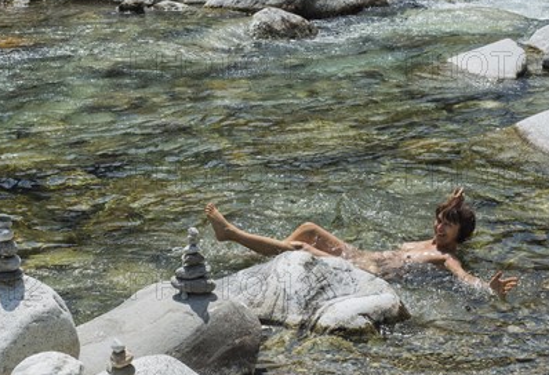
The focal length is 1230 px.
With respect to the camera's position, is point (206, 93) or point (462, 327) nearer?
point (462, 327)

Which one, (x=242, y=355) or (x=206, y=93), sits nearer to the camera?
(x=242, y=355)

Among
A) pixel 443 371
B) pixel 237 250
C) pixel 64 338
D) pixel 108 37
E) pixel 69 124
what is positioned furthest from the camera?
pixel 108 37

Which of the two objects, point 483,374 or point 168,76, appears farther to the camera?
point 168,76

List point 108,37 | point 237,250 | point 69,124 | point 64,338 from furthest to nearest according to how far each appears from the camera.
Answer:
1. point 108,37
2. point 69,124
3. point 237,250
4. point 64,338

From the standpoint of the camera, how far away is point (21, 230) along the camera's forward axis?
10.2 m

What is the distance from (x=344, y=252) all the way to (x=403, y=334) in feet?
4.78

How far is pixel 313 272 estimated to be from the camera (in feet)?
28.6

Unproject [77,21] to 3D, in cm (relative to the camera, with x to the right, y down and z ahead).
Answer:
(-304, -257, 1904)

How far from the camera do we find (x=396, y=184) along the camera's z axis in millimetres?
11413

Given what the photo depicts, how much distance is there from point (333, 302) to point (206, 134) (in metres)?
4.93

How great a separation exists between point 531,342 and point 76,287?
130 inches

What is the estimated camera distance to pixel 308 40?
17.6 meters

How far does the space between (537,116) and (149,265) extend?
17.0 ft

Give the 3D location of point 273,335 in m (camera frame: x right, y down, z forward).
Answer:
(0.00, 0.99, 8.20)

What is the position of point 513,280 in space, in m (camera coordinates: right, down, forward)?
(1.74, 0.68, 8.90)

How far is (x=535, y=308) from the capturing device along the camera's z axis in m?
8.77

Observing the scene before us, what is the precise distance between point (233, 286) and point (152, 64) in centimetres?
800

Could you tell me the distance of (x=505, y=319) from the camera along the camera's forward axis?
8577mm

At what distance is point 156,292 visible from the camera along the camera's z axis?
7534 mm

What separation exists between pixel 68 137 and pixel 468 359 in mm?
6400

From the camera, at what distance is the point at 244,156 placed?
12269 mm

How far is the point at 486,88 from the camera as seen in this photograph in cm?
1495
